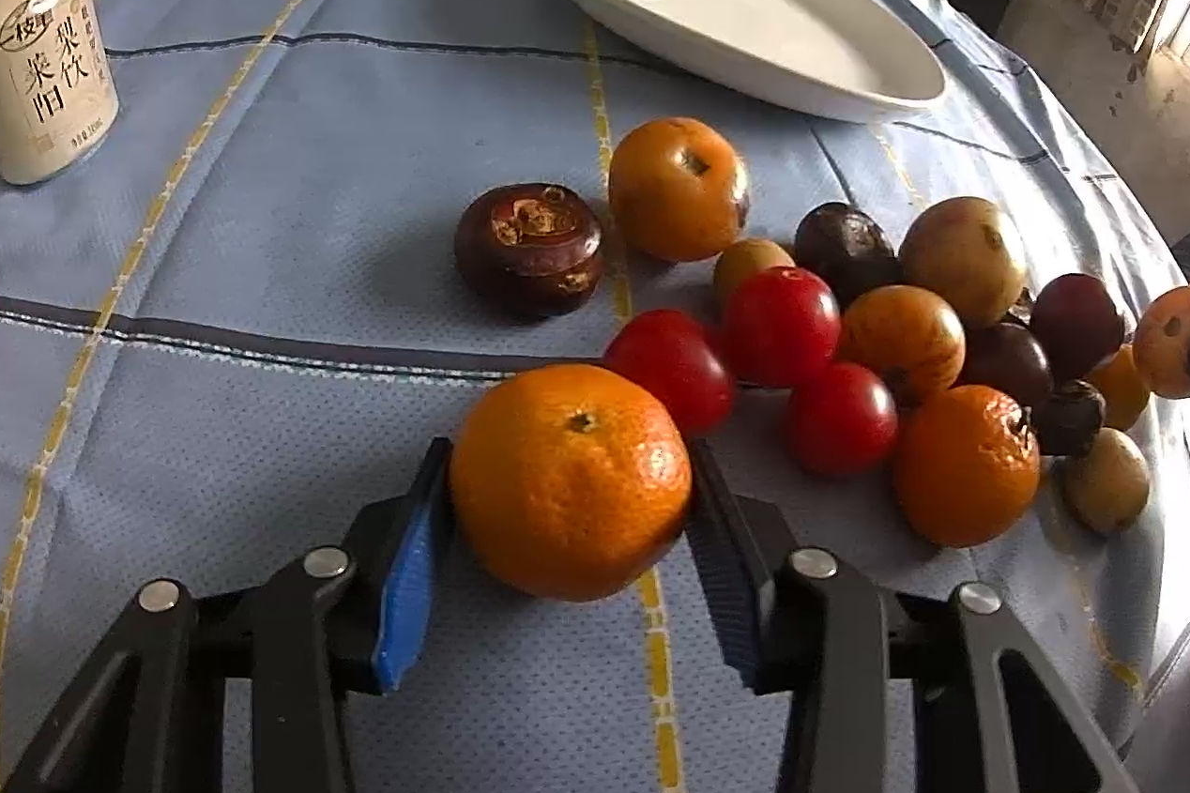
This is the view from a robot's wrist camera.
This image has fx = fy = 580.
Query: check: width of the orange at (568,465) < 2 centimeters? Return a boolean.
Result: False
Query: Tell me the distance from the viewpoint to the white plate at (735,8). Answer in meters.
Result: Approximately 0.324 meters.
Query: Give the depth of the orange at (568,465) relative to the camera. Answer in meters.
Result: Approximately 0.093 meters.
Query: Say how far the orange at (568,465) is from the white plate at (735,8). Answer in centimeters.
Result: Approximately 33.7 centimeters.
